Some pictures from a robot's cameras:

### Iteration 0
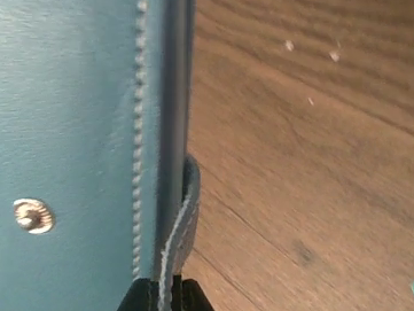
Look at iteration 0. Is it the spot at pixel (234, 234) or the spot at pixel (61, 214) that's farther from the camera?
spot at pixel (234, 234)
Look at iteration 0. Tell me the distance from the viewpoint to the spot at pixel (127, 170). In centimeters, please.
9

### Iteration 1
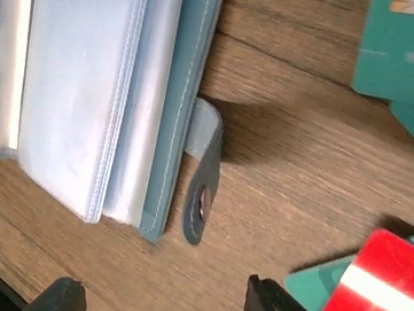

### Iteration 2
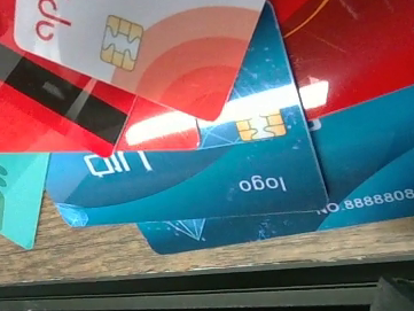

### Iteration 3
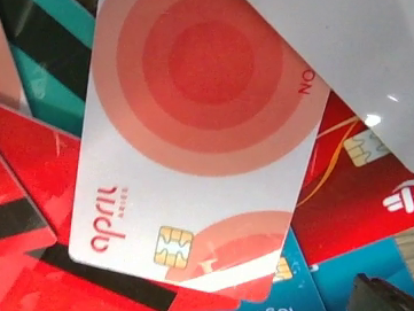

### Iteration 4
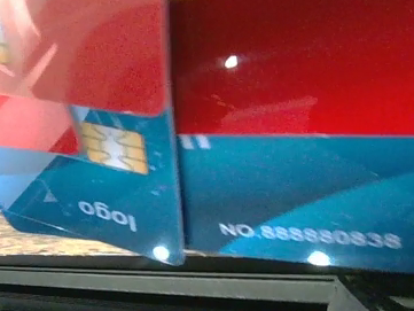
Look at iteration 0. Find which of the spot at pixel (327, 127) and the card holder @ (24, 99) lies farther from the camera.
spot at pixel (327, 127)
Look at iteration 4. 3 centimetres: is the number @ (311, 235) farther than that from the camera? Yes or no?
Yes
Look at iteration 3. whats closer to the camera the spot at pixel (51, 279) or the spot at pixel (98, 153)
spot at pixel (98, 153)
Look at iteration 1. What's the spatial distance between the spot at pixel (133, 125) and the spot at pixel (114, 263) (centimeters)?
8
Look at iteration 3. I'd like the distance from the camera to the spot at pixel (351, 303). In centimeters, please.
10
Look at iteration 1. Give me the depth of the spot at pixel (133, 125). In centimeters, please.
16
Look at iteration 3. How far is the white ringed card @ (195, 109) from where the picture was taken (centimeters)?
11
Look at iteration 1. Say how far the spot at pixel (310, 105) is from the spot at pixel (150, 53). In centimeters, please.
5
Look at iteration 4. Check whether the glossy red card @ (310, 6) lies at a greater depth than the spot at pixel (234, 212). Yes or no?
No
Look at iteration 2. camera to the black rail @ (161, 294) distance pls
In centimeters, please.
17
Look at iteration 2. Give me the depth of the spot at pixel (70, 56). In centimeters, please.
11
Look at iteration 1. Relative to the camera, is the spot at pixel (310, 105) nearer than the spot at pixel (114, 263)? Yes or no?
Yes
